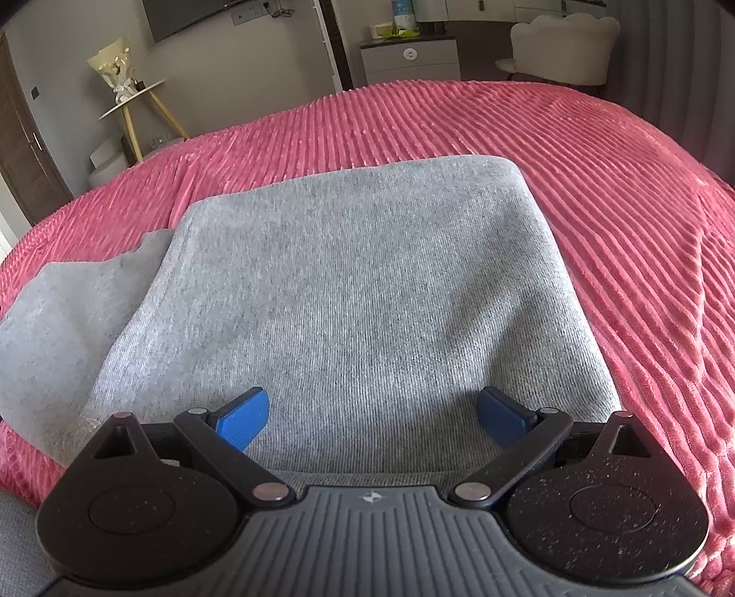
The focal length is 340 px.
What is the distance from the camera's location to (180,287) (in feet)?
0.736

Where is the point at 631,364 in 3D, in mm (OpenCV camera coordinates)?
(139, 27, 145)

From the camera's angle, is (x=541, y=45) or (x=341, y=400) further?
(x=541, y=45)

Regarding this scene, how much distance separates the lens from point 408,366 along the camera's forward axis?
0.160 m

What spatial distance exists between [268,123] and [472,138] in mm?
385

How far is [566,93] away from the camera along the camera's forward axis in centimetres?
42.7

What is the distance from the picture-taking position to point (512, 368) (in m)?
0.144

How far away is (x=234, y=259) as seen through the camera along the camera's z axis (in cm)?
23.0

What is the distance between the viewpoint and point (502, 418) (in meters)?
0.107

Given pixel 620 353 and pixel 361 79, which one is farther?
pixel 361 79

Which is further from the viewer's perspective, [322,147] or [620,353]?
[322,147]

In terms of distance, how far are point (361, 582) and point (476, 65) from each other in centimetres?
161.9

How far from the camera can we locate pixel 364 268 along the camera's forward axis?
20.3 centimetres

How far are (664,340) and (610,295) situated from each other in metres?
0.048

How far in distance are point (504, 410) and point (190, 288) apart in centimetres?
21.6

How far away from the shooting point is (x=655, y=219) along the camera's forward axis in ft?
0.695

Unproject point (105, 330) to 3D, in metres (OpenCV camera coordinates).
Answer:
(-0.234, 0.014, 0.235)

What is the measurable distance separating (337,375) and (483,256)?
105mm

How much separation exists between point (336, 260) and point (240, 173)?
0.279m

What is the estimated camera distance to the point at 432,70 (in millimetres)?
1128

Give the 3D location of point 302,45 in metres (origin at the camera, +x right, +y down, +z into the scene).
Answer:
(-0.370, -1.418, 1.376)

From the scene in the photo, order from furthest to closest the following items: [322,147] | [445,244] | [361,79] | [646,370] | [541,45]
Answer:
[361,79], [541,45], [322,147], [445,244], [646,370]

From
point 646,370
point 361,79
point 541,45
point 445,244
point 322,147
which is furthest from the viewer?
point 361,79
